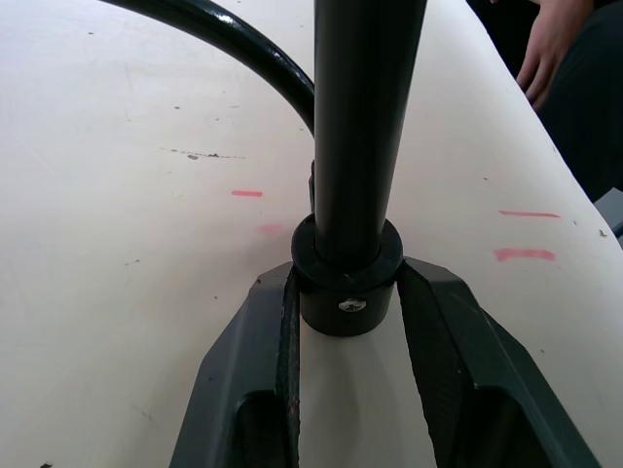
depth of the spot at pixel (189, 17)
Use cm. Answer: I'd estimate 7.4 cm.
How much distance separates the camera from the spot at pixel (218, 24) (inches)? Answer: Maybe 3.0 in.
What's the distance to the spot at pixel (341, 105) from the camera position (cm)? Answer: Maybe 6.3 cm.
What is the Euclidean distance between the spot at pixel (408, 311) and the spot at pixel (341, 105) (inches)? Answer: Somewhere around 2.0 in.
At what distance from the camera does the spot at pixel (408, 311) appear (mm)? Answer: The spot at pixel (408, 311) sits about 90 mm away.
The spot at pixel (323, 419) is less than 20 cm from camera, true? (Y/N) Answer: Y
